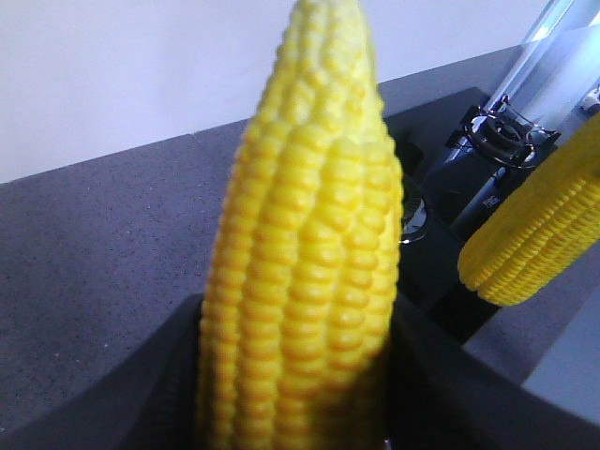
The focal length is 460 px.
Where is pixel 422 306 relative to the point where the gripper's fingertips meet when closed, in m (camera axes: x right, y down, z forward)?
(0.181, 0.112, 0.512)

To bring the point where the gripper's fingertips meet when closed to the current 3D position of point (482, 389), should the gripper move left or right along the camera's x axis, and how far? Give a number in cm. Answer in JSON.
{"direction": "right", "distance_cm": 3.2}

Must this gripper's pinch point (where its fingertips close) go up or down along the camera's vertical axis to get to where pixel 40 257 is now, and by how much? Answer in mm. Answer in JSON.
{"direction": "down", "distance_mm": 33}

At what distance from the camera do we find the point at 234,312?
9.1 cm

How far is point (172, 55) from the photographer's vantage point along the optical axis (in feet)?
2.040

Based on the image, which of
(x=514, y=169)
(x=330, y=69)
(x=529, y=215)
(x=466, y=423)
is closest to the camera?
(x=466, y=423)

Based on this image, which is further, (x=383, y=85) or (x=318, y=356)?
(x=383, y=85)

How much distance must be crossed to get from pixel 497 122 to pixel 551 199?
2.706 feet

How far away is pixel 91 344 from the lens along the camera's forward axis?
48.6 centimetres

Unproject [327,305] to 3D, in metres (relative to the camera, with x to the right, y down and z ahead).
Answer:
(0.007, 0.020, 0.089)

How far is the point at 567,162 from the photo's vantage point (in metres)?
0.247

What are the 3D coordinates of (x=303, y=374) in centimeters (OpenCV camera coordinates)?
(0.3, 3.3, 8.9)

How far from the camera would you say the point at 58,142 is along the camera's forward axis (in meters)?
0.600

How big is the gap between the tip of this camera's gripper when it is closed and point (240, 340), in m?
0.032

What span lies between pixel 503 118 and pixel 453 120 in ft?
0.347

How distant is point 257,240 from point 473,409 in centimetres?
4.6

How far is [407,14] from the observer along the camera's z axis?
3.025ft

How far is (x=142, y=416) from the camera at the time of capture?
72 mm

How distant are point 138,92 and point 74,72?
0.093 meters

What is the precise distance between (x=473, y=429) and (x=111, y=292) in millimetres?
522

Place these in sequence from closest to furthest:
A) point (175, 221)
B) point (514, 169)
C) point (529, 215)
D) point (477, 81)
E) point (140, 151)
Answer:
point (529, 215), point (175, 221), point (140, 151), point (514, 169), point (477, 81)

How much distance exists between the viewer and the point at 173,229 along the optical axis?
0.615m

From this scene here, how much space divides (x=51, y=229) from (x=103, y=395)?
1.802 feet

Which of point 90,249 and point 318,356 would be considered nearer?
point 318,356

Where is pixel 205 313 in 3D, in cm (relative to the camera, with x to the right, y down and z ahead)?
(-1.8, 2.3, 9.8)

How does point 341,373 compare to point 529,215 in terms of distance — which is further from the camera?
point 529,215

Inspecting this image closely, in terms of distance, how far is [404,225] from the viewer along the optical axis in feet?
2.299
